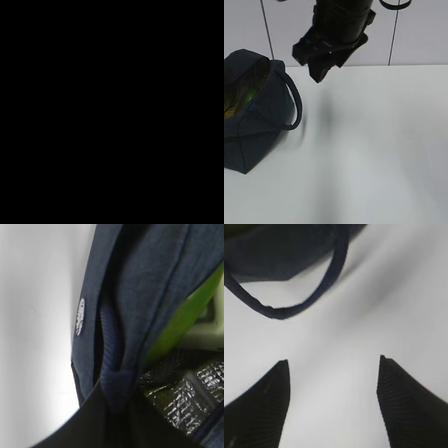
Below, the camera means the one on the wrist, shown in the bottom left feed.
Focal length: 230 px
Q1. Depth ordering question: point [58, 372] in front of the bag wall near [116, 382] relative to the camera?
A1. no

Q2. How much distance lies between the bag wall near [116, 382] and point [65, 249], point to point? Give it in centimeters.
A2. approx 22.9cm

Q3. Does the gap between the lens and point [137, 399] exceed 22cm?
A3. no

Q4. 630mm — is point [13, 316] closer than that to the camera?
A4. yes

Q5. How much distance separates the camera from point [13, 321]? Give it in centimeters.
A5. Approximately 28.3cm.

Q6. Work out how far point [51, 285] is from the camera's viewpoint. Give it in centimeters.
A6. 28.2cm or so.

